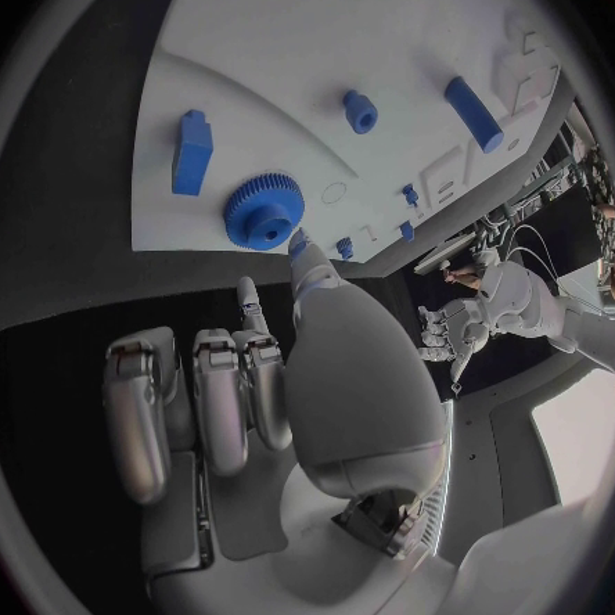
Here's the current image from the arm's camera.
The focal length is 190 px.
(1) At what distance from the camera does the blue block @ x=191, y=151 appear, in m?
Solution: 0.050 m or so.
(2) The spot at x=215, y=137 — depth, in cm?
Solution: I'd say 7.0 cm.
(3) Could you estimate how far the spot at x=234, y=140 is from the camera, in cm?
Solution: Around 7.6 cm.
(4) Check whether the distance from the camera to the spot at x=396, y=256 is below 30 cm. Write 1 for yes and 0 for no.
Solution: 0
